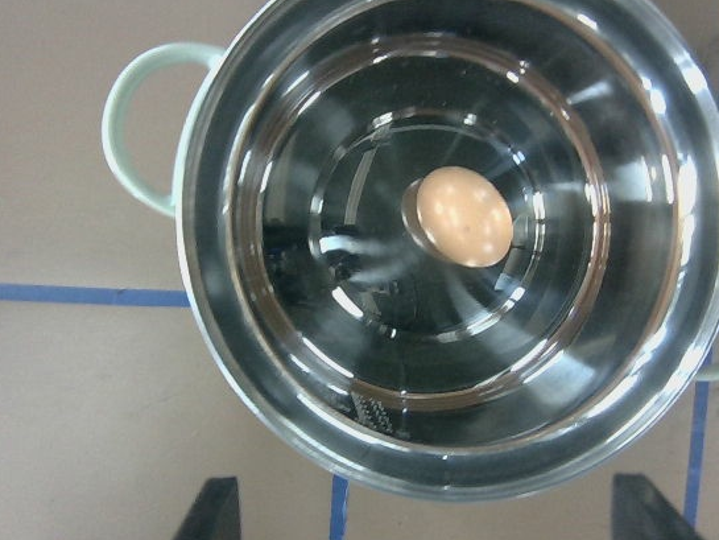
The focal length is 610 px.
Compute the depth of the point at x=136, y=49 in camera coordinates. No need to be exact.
About 363 millimeters.

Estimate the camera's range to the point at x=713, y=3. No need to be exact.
About 394 millimeters.

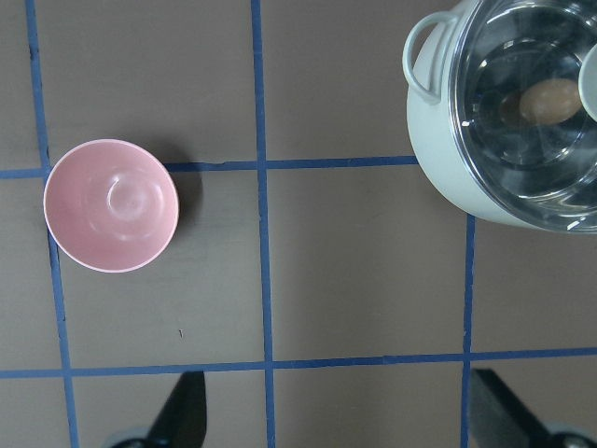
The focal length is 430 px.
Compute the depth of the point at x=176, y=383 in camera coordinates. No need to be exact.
About 515 millimeters.

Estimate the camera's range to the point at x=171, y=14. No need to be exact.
About 460 millimeters.

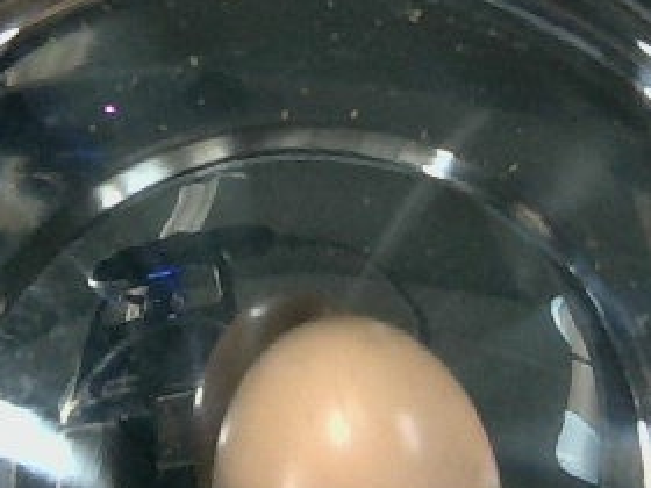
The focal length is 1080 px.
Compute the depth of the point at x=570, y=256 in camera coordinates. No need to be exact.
About 198 millimeters.

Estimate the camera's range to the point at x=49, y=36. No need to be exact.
About 164 millimeters.

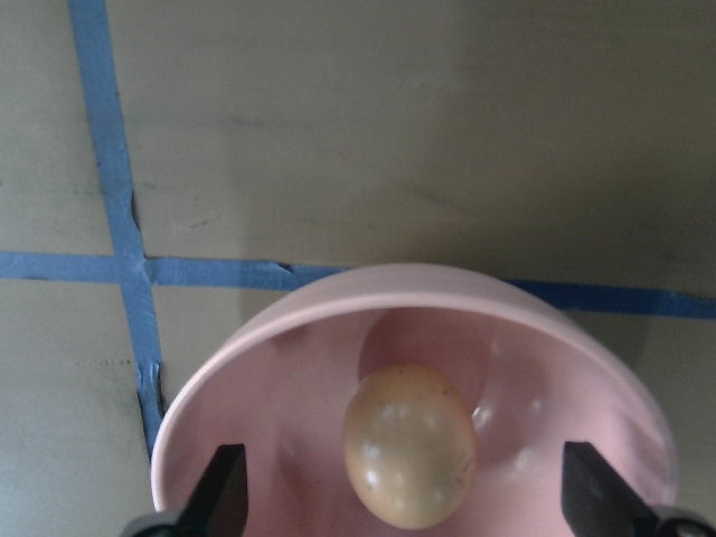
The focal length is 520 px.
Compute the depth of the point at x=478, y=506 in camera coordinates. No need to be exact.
About 182 millimeters.

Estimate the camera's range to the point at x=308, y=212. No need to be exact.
About 157 millimeters.

